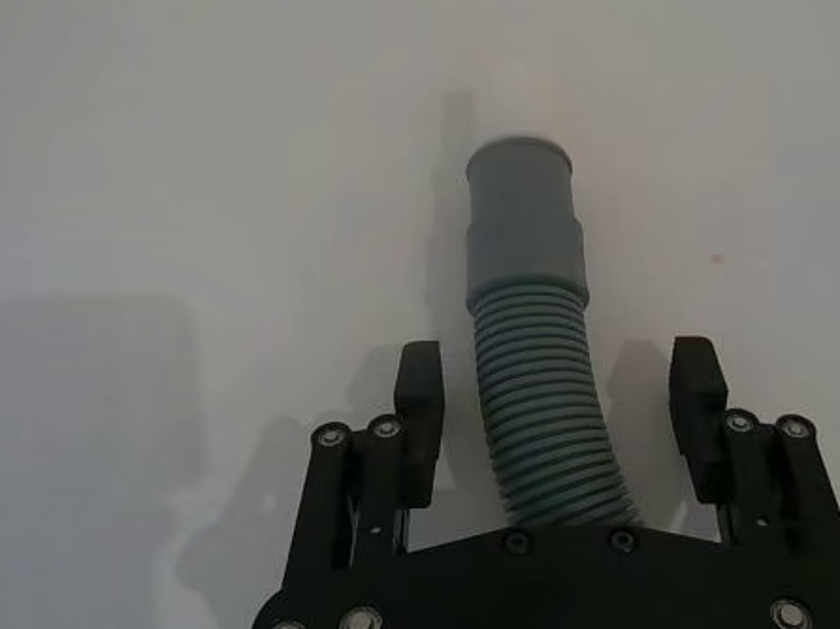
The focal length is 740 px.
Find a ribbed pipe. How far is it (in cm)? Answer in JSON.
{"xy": [533, 379], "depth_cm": 15.9}
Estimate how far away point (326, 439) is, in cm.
14.8
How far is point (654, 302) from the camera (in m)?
0.200
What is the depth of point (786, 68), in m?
0.228
